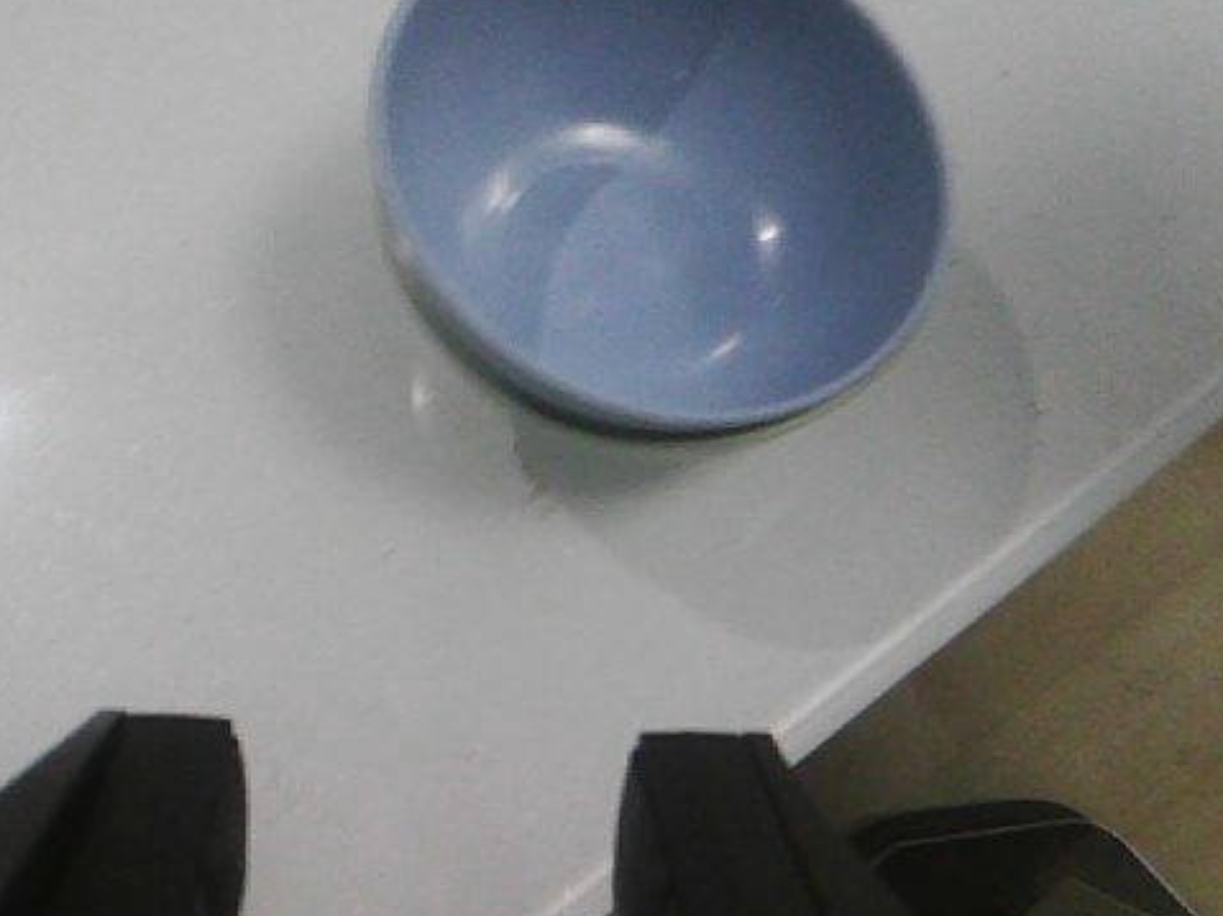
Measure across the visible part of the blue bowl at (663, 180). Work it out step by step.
Actual size ≈ 13.2 cm
Edge pixels: (382, 199), (942, 199)
Apparent size = 942 - 382 = 560 px
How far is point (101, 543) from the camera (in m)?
0.337
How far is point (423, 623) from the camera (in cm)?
32.7
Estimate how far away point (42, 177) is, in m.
0.372
